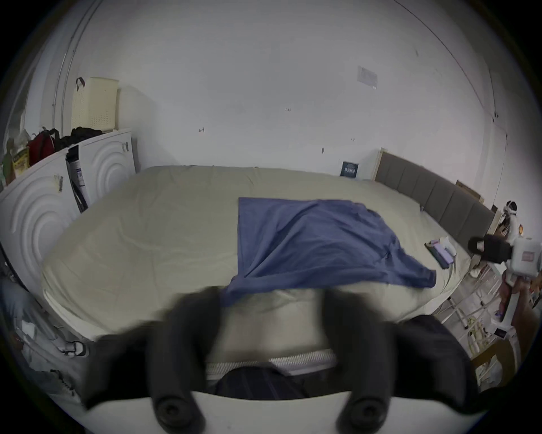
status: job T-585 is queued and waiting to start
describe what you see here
a blue cloth is spread out, partly rumpled, on a big surface covered with a pale beige sheet. white front-loading machines with round doors stand on the left, and a grey padded panel and part of a white robot arm are on the right. a plain white wall fills the background, and blurry dark gripper parts show at the bottom.

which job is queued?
T-585

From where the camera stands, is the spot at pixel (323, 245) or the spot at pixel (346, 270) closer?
The spot at pixel (346, 270).

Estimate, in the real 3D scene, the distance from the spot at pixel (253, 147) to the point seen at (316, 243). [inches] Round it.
39 inches.

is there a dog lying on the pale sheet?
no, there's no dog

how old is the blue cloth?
can't tell from a photo

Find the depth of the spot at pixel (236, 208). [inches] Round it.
23 inches.

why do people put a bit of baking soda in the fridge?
it helps soak up bad smells.

